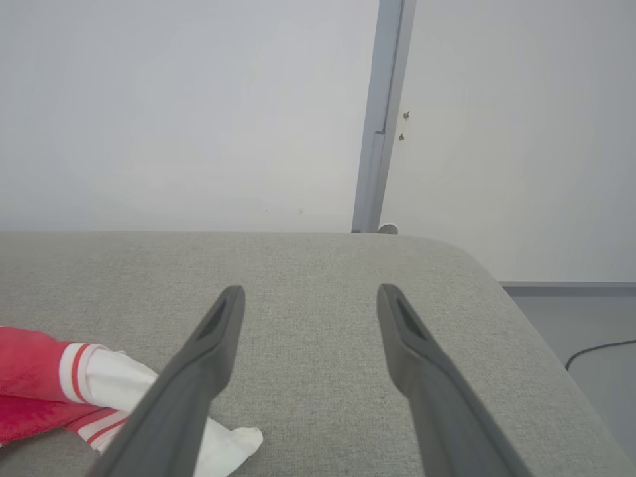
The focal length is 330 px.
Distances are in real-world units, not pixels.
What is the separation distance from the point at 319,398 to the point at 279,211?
1.350 feet

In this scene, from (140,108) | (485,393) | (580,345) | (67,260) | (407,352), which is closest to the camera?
(407,352)

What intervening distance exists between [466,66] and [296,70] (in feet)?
0.909

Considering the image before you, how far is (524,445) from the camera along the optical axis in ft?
0.737

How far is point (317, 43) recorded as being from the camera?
463 mm

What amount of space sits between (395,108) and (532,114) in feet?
0.844

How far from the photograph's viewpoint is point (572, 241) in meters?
0.746

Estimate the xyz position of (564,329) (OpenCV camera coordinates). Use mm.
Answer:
(594, 220, 796)

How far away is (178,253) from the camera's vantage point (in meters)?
0.380

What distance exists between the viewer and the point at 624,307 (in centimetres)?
86.3

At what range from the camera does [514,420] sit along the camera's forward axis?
0.241m

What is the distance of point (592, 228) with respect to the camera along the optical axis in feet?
2.395

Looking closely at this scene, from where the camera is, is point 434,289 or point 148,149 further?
point 148,149

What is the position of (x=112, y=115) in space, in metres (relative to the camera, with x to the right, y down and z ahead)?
(-0.317, -0.190, 0.480)

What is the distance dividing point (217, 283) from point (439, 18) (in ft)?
1.637

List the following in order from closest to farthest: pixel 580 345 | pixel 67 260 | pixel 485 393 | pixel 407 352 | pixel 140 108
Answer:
pixel 407 352
pixel 485 393
pixel 67 260
pixel 140 108
pixel 580 345

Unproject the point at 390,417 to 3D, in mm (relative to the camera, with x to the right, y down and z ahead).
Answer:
(52, 128, 233)

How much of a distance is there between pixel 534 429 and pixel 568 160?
23.32 inches

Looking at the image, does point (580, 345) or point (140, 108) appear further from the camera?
point (580, 345)

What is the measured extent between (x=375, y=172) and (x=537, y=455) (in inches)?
18.24

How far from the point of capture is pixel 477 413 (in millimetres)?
64

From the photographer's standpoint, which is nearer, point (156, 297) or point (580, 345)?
point (156, 297)

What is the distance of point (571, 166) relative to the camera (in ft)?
2.111
